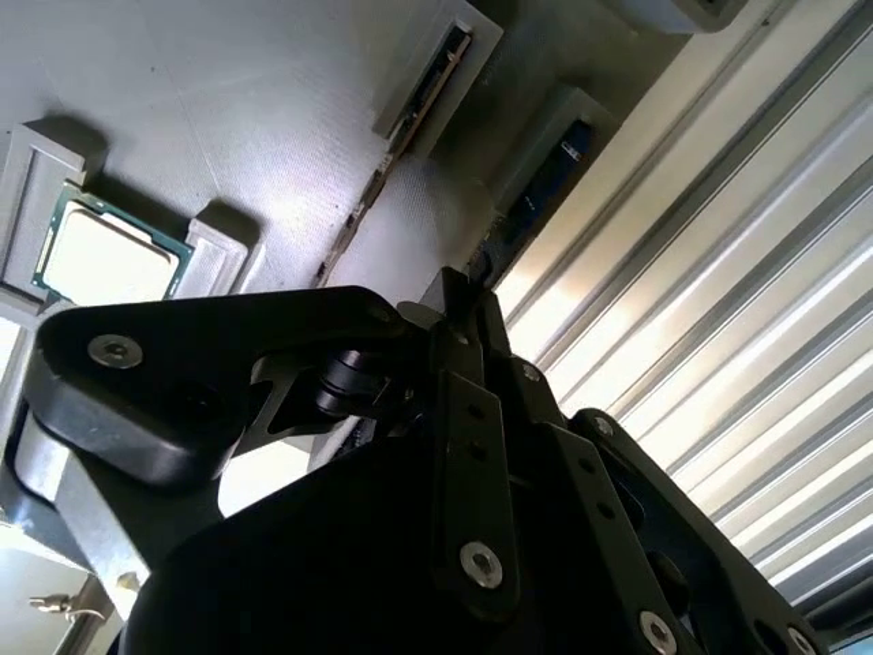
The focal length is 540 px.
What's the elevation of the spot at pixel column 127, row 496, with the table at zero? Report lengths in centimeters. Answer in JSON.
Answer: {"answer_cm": 11}
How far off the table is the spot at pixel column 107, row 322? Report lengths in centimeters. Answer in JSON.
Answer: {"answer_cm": 9}
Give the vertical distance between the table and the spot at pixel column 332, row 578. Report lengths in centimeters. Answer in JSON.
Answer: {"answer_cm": 12}
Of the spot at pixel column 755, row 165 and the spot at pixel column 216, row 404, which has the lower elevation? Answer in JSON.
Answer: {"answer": "spot at pixel column 755, row 165"}
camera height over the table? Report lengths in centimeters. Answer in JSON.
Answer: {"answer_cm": 16}
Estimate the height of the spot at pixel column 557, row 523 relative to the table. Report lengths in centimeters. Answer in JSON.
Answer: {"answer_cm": 10}
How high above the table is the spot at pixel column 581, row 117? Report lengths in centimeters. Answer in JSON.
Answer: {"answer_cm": 2}
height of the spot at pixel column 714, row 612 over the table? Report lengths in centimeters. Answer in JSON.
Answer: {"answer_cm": 11}
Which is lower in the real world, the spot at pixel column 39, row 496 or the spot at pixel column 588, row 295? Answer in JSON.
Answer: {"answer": "spot at pixel column 588, row 295"}
